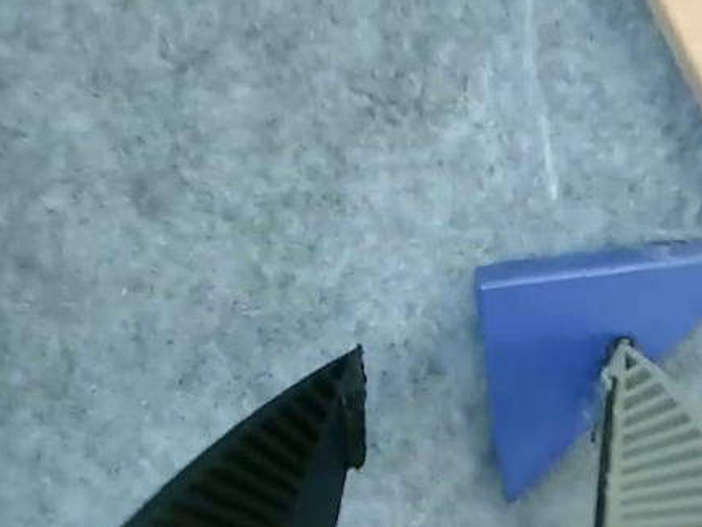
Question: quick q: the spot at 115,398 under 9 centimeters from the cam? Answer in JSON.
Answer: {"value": false}

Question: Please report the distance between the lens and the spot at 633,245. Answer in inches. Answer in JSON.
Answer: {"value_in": 5}

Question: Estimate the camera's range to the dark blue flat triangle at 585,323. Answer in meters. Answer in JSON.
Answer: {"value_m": 0.12}

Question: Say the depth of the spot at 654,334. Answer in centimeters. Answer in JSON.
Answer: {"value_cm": 12}

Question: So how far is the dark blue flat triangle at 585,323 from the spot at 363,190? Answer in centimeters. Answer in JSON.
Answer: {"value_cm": 4}

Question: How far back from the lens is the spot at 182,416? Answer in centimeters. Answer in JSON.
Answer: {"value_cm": 14}

